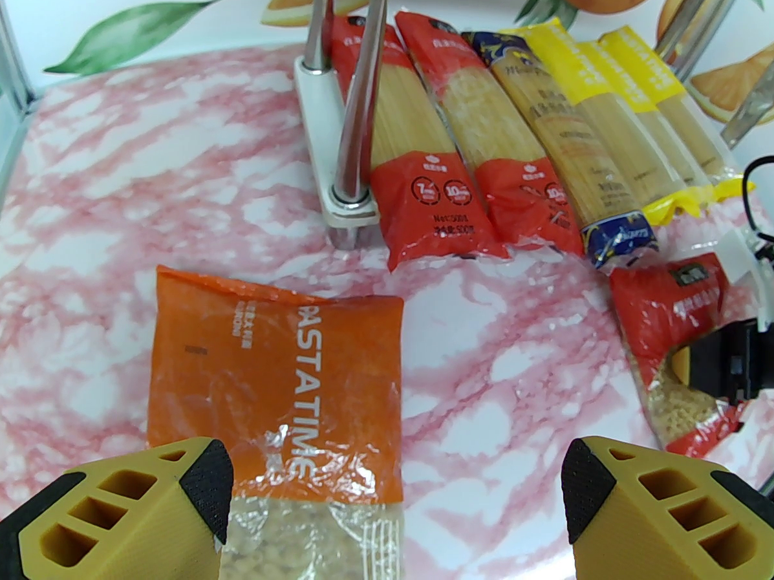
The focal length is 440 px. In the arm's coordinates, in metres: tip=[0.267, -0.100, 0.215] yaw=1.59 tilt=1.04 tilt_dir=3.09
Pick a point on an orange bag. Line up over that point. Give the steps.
Orange bag: pixel (278, 371)
Where the gripper would land: (334, 480)
Error right in the picture ≈ -0.036 m
Error up in the picture ≈ 0.066 m
Picture right, in the arm's axes = (cos(yaw), sin(yaw)) = (cos(1.59), sin(1.59)) = (-0.019, 1.000)
Picture up, in the arm's axes = (-sin(yaw), cos(yaw)) = (-1.000, -0.019)
Move = error right × picture right + error up × picture up = -0.036 × (-0.019, 1.000) + 0.066 × (-1.000, -0.019) = (-0.065, -0.037) m
Target = tip + move = (0.267, -0.100) + (-0.065, -0.037) = (0.202, -0.137) m
Distance to move = √((-0.065)² + (-0.037)²) = 0.075 m
Lined up to begin with (within 0.02 m)? 0.075 ≥ 0.02, so no
